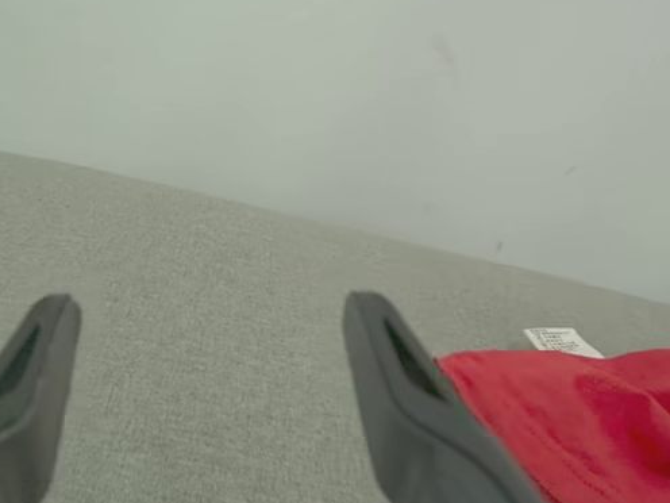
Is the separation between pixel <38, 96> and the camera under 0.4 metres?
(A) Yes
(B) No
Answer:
(B) No
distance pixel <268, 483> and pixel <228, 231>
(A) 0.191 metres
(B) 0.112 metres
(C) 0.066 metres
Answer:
(A) 0.191 metres
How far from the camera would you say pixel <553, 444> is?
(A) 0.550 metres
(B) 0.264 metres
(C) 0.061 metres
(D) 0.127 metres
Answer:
(B) 0.264 metres
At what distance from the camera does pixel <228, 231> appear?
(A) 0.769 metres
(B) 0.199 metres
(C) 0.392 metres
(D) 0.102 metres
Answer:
(C) 0.392 metres
